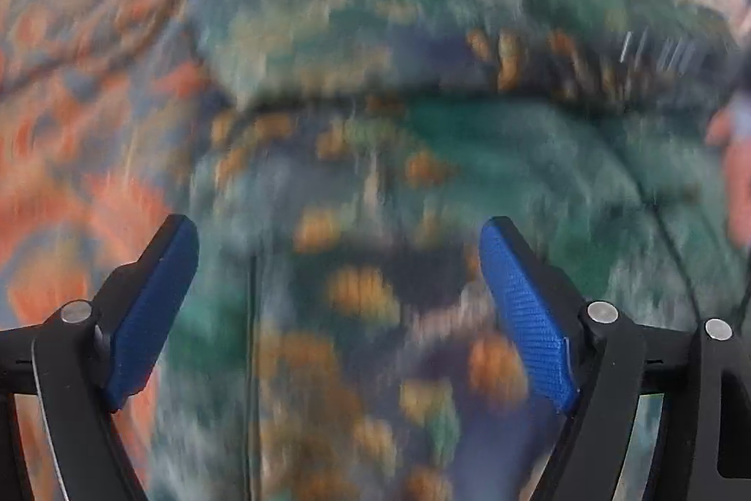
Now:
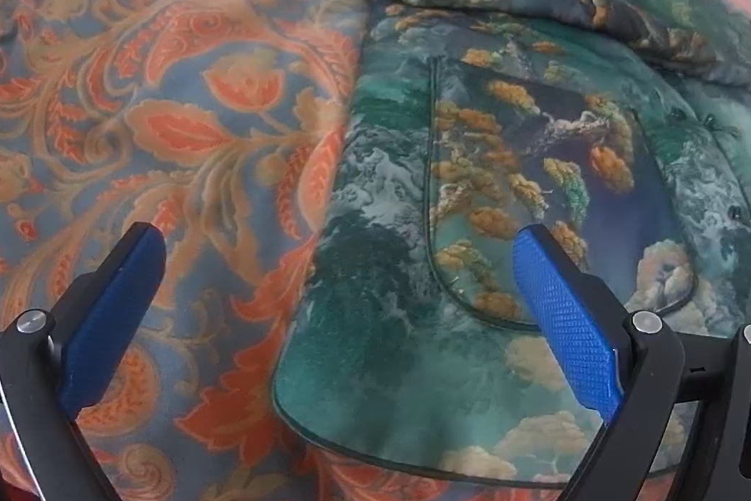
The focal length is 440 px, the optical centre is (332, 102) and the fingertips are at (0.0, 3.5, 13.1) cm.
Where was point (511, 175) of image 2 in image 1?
[354, 422]
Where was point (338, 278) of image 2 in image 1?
out of view
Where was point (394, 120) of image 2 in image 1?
[201, 367]
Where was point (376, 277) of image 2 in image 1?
out of view
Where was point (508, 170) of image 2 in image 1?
[350, 416]
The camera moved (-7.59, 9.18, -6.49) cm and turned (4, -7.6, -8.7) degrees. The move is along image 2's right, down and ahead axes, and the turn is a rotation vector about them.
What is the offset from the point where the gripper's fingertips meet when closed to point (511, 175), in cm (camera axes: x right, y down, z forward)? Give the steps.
In image 1: (354, 422)
Lens distortion: too large to triangulate
Depth ≈ 18.4 cm
Right of the camera ≈ 8.0 cm
Down from the camera ≈ 3.3 cm
From the fingertips = (right, down, depth) - fingertips = (8.0, 3.3, 18.4) - (0.0, 3.5, 13.1) = (8.0, -0.2, 5.3) cm
If I closed now, would that point be between the fingertips? no
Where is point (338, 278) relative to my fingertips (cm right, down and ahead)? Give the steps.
In image 1: out of view, so can't triangulate
Depth ≈ 14.6 cm
Right of the camera ≈ 0.2 cm
Down from the camera ≈ 6.2 cm
From the fingertips = (right, down, depth) - fingertips = (0.2, 6.2, 14.6) - (0.0, 3.5, 13.1) = (0.2, 2.7, 1.5) cm
If I closed now, would that point be between the fingertips? no
